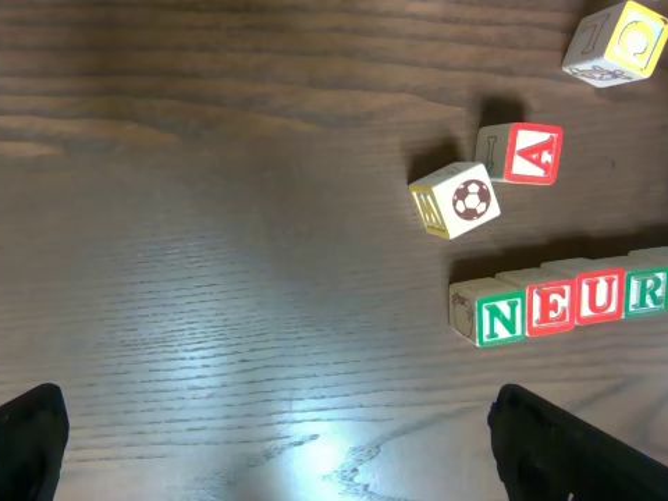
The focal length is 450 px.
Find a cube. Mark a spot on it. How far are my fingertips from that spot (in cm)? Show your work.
Where the fingertips would meet: pixel (270, 411), depth ≈ 9.5 cm
Cube: pixel (619, 41), depth ≈ 22.7 cm
Ahead = object depth − fingertip depth = 22.7 − 9.5 = 13.2 cm
Right of the fingertips ≈ 17.6 cm
Down from the fingertips ≈ -14.1 cm
Distance = √(ahead² + right² + down²) = √(13.2² + 17.6² + (-14.1)²) = 26.1 cm
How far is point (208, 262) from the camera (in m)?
0.25
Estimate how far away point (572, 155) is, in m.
0.27
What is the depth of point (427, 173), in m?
0.26
